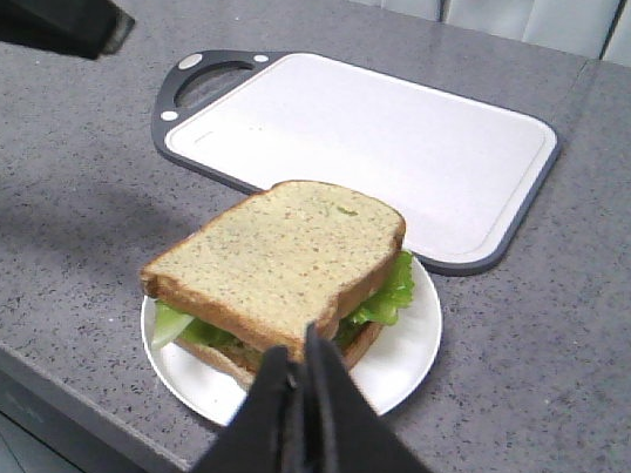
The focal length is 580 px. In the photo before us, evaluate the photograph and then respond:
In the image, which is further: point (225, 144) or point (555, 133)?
point (555, 133)

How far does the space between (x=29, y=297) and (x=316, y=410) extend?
0.35 meters

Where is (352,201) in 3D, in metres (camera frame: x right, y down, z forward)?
(0.024, -0.023, 0.375)

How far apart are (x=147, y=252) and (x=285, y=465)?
1.175ft

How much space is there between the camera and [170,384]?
0.31 metres

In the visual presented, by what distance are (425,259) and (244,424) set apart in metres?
0.34

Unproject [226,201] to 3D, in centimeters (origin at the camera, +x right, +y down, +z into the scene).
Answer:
(-7.1, -2.8, 46.2)

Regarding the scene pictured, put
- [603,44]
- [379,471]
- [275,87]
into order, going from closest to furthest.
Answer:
[379,471]
[275,87]
[603,44]

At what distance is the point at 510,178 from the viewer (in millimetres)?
488

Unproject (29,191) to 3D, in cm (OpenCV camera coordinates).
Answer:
(-23.1, -3.6, 46.0)

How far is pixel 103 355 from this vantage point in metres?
0.35

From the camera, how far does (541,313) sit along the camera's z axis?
38.9 centimetres

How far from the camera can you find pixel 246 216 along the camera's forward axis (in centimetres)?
36.0

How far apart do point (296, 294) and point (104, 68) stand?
0.45m

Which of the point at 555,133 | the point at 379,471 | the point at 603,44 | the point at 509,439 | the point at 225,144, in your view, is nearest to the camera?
the point at 379,471

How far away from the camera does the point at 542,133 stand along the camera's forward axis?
54.3 centimetres

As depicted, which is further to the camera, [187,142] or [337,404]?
[187,142]

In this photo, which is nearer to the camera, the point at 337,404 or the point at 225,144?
the point at 337,404

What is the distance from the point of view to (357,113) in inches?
22.02

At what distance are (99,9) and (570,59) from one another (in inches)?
22.40

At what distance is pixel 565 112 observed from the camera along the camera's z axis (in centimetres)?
58.8

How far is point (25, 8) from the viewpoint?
0.881 feet

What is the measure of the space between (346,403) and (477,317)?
0.31 meters
